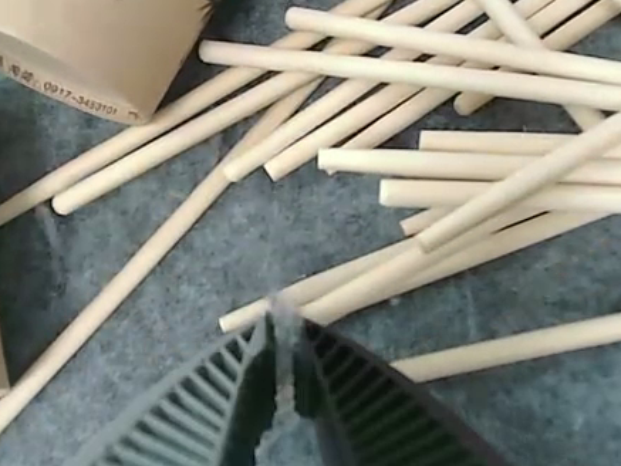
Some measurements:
Distance from the spot at x=223, y=31 to the spot at x=543, y=98 in centimeters? No need to be exact. Answer in JSON. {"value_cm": 9}
Kindly provide the distance between the spot at x=117, y=162 and the spot at x=97, y=260. (in centimeters) No need to be exact. Answer in JSON. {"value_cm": 3}
Does the spot at x=543, y=98 sit beyond the 40 centimetres mark from the camera? Answer in JSON. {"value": false}
The spot at x=97, y=260 closer than 9 centimetres to the lens? Answer in JSON. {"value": false}
